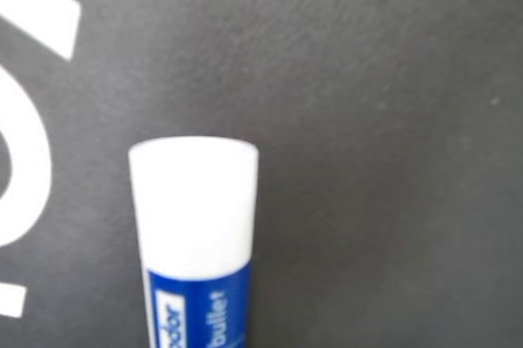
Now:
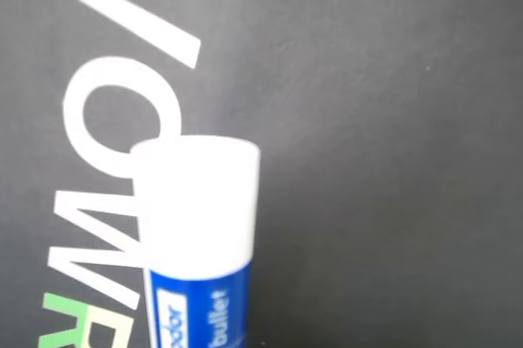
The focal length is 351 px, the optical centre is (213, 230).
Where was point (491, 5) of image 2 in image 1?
out of view
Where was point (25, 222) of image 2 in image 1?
out of view
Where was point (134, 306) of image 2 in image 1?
out of view
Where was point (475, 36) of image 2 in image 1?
out of view
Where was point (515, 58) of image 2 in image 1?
out of view
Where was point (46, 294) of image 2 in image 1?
out of view
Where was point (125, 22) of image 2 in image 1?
out of view
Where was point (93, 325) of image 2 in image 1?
out of view
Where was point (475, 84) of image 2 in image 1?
out of view
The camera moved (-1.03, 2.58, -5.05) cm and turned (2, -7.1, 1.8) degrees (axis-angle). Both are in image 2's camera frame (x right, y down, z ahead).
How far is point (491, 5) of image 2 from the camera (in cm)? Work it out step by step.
Match in image 1: out of view, so can't triangulate
Depth by eye ≈ 9.7 cm
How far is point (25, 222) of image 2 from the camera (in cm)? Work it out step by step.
Match in image 1: out of view, so can't triangulate
Depth by eye ≈ 13.7 cm
